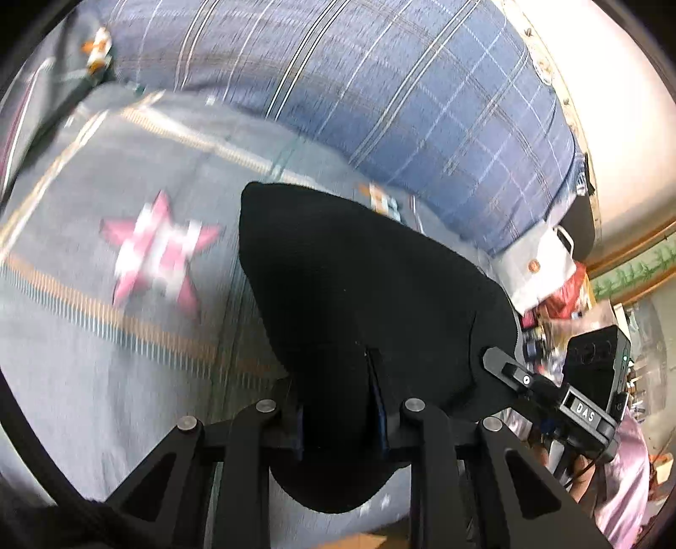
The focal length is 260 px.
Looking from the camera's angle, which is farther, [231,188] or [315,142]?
[315,142]

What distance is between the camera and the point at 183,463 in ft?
0.16

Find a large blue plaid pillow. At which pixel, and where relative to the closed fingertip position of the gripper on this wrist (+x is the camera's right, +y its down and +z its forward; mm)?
(402, 106), offset (101, -320, 189)

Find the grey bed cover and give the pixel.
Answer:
(106, 380)

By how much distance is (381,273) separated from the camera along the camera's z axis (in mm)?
133

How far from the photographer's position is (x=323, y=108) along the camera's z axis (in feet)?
1.02

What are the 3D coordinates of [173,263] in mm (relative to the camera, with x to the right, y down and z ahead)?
(-122, -20, 166)

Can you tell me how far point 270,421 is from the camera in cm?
6.9

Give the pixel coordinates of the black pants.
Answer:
(351, 296)

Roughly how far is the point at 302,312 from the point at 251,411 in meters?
0.04

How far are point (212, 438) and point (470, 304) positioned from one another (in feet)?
0.55

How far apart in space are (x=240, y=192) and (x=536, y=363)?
2.538 feet

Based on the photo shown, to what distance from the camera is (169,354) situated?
145mm

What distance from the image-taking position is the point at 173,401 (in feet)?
0.45

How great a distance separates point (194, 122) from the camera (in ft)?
0.73

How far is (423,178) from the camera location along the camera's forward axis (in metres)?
0.43

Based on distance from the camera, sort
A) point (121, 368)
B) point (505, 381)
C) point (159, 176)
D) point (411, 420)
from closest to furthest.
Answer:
1. point (411, 420)
2. point (121, 368)
3. point (505, 381)
4. point (159, 176)

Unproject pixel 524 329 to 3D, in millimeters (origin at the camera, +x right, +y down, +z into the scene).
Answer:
(511, 106, 571)

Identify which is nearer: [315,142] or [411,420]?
[411,420]
